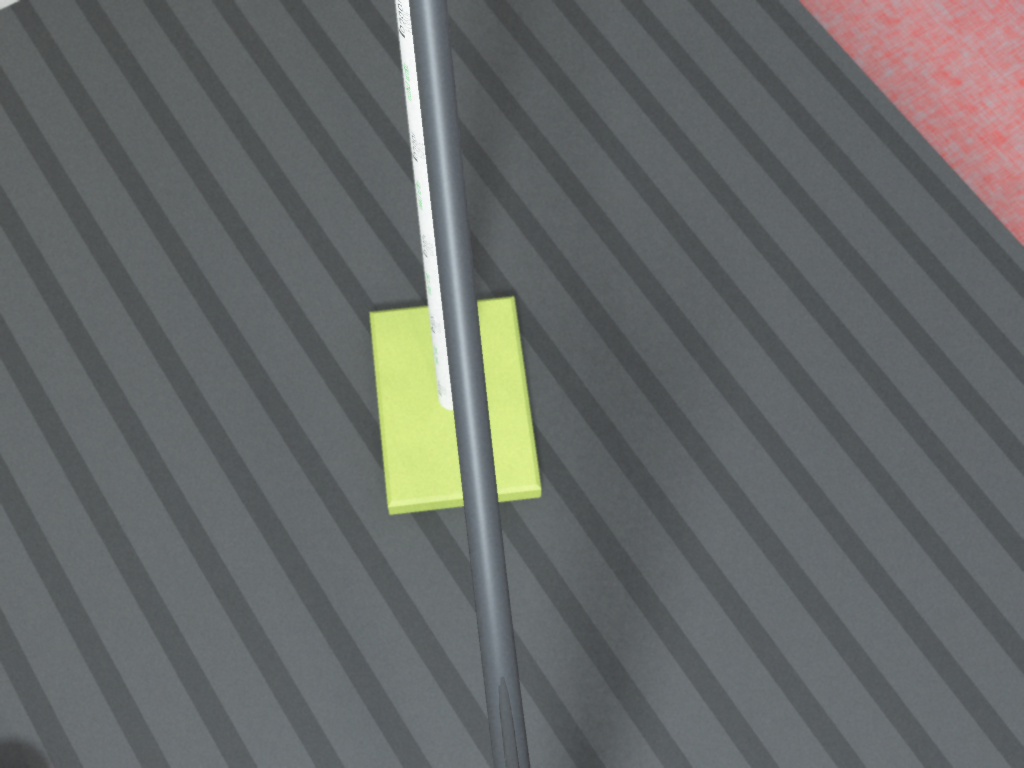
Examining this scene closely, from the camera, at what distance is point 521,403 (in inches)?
26.42

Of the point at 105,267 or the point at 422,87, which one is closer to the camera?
the point at 422,87

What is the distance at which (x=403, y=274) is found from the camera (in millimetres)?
716

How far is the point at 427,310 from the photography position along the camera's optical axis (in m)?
0.69

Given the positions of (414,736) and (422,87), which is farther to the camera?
(414,736)

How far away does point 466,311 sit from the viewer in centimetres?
33.3

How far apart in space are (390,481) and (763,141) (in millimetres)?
276

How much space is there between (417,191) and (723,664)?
0.27 meters

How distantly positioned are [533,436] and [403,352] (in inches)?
3.01

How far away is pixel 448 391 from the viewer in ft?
2.13

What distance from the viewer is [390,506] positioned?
25.66 inches

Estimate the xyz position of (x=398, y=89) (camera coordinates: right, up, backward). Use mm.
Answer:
(-62, 160, -762)

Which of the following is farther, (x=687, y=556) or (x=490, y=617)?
(x=687, y=556)

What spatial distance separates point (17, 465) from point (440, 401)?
0.21 meters

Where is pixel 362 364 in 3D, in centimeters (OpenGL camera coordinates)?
(-7.4, 1.0, -69.6)

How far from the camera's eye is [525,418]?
668 millimetres

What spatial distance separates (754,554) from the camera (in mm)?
657

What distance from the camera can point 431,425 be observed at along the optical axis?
2.186ft

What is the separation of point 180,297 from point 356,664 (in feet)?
0.69

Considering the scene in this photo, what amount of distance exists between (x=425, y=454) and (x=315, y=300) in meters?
0.11

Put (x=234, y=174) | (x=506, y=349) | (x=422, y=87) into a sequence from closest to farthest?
(x=422, y=87) → (x=506, y=349) → (x=234, y=174)

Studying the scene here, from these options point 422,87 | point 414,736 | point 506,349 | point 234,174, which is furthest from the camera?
point 234,174

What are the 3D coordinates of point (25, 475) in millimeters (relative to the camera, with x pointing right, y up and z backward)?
(-233, -44, -671)
